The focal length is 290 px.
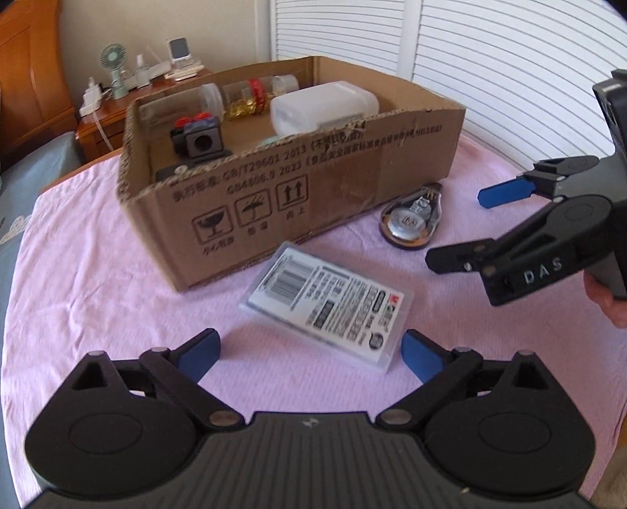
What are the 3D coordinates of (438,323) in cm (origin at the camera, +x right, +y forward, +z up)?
(7.6, 15.9, -3.6)

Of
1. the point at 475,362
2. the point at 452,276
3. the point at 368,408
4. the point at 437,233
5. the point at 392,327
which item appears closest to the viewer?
the point at 475,362

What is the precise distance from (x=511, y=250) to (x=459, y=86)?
527mm

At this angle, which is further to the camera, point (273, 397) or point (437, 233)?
point (437, 233)

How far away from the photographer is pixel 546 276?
0.10 metres

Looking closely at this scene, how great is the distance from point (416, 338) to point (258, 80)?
32.0cm

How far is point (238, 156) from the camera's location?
130 mm

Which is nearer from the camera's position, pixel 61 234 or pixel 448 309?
pixel 448 309

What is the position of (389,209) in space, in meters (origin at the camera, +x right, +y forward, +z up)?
(0.060, 0.211, 0.040)

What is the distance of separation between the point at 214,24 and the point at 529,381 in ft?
4.40

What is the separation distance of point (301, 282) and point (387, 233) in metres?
0.07

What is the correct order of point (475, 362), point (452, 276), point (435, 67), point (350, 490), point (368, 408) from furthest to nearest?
point (435, 67) > point (452, 276) > point (368, 408) > point (475, 362) > point (350, 490)

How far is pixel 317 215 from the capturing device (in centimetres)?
18.7

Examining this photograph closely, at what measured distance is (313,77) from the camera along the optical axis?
353 mm

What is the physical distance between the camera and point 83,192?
0.824 feet

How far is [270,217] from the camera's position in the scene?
0.549ft

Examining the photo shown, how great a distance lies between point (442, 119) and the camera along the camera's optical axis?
0.18 meters

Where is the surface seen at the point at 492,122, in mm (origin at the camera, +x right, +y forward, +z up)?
(350, 433, 269)

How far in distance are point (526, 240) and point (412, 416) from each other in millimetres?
108

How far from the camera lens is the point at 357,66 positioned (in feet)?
0.90

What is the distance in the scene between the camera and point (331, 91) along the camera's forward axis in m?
0.24

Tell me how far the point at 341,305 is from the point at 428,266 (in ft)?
0.21

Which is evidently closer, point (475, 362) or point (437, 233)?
point (475, 362)
